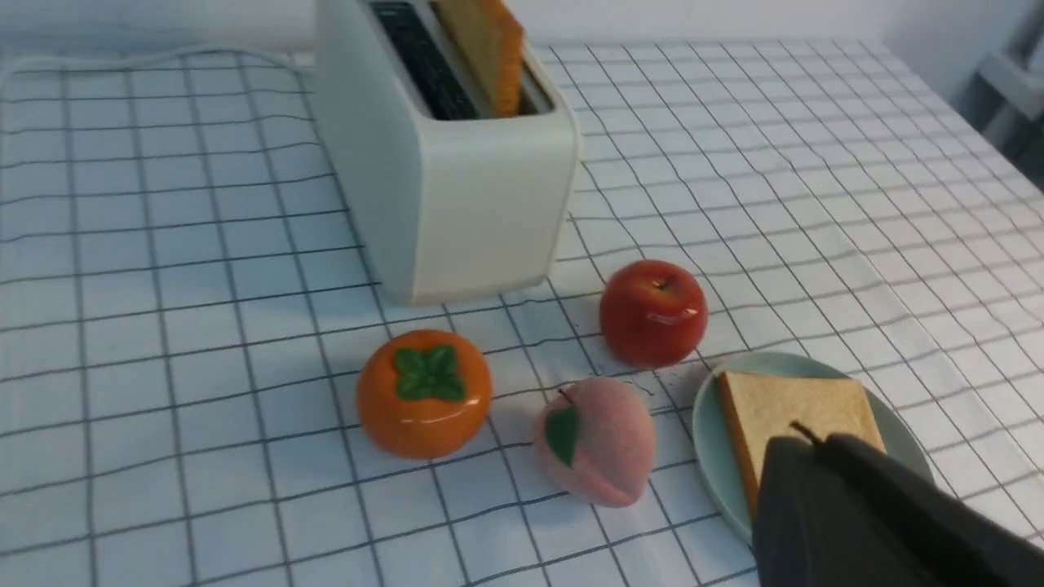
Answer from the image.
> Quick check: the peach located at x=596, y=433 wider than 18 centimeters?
Nope.
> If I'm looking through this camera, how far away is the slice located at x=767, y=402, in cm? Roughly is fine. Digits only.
54
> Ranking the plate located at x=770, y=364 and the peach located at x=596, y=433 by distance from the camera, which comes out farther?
plate
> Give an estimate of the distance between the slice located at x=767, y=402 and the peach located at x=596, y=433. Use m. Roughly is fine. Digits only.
0.17
